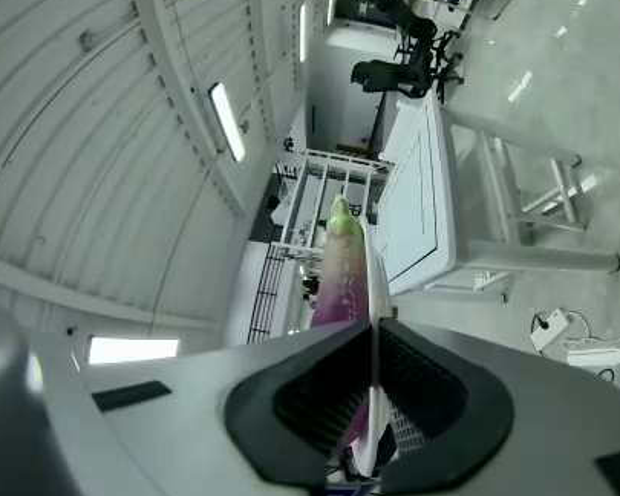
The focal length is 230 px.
farther item, pixel <585, 300> vs pixel <225, 279>: Pixel <225, 279>.
pixel <234, 313> distance from lens: 3.73 metres.
farther of pixel <248, 57> and pixel <423, 75>: Pixel <248, 57>.
pixel <239, 320> distance from viewpoint: 3.68 metres.
pixel <190, 37> camera depth: 1.53 metres.
pixel <248, 57> to pixel <190, 37> straight line: 1.06 metres.
